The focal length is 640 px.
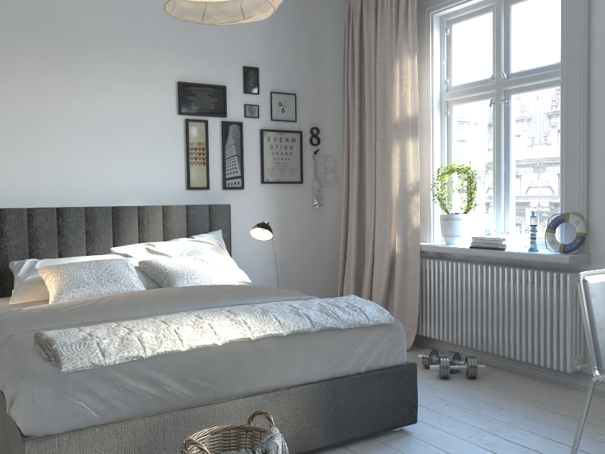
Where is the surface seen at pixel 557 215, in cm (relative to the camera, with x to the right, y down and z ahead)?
(152, -7, 376)

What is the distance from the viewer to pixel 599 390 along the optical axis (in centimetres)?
336

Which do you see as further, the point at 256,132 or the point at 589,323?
the point at 256,132

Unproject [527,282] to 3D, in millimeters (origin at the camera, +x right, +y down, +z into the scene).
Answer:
(1313, 326, 3675)

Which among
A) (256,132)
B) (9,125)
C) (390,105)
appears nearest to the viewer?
(9,125)

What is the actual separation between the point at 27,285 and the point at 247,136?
6.45 ft

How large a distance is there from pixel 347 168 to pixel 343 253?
65 cm

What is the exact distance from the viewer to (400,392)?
9.36ft

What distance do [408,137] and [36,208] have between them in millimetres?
2443

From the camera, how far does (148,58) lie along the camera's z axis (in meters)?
4.46

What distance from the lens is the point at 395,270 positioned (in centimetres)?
455

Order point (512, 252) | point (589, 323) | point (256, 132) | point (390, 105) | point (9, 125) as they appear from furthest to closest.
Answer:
point (256, 132)
point (390, 105)
point (9, 125)
point (512, 252)
point (589, 323)

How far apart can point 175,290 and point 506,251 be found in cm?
191

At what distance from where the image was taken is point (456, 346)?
14.2 ft

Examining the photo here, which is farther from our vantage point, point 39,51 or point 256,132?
point 256,132

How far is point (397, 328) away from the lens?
9.44 feet

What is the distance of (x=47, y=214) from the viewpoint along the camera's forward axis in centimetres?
400

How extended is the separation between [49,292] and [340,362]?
1696 mm

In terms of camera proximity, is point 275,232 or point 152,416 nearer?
point 152,416

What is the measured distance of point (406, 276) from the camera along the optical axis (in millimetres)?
4439

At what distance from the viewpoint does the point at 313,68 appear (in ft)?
16.9

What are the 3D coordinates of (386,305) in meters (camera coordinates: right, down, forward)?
(0.60, 0.56, 4.56)

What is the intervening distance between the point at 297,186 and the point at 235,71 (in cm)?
99
